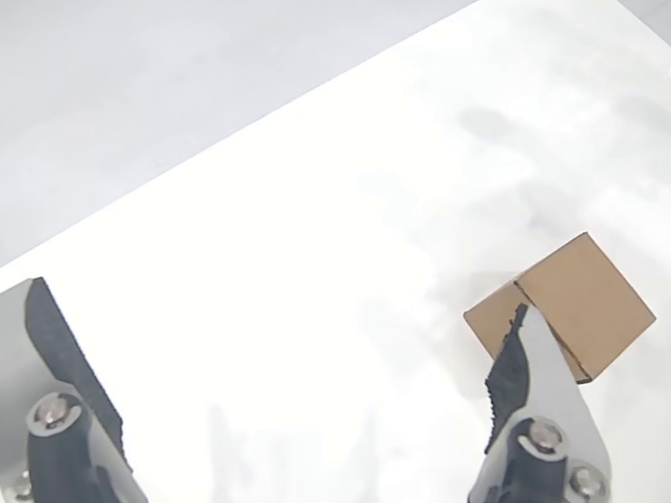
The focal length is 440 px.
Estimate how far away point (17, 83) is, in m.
1.187
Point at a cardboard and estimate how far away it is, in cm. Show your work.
Position in the image: (595, 313)
Edge pixels: (524, 272), (601, 372)
Size in pixels = √((601 - 524)² + (372 - 272)²) = 126 px
Actual size ≈ 8.5 cm
Distance from the camera = focal length · actual size / size in pixels = 440 · 8.5 / 126 = 29.7 cm
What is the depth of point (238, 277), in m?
0.360
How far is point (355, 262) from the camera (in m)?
0.378
